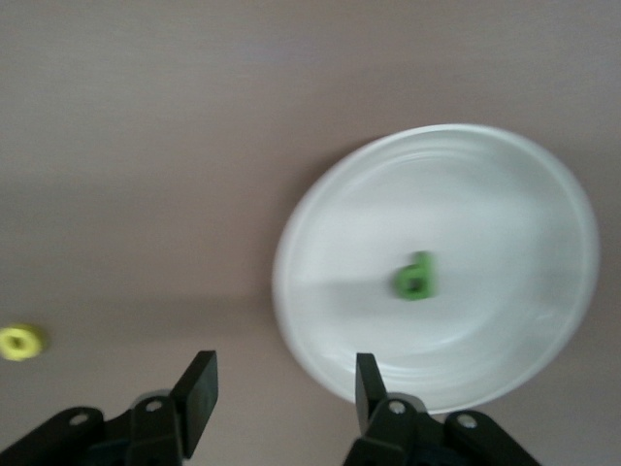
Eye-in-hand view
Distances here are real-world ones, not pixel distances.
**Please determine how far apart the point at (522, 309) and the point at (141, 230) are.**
roughly 267 mm

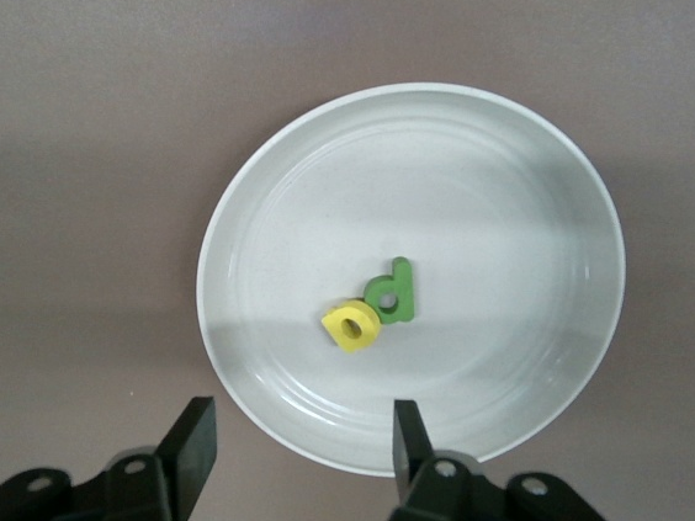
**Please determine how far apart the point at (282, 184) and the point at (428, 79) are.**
roughly 81 mm

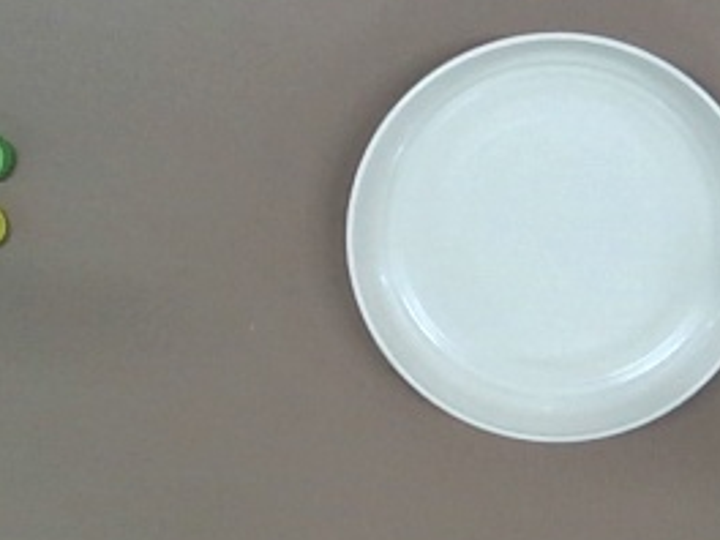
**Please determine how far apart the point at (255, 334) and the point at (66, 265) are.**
roughly 102 mm

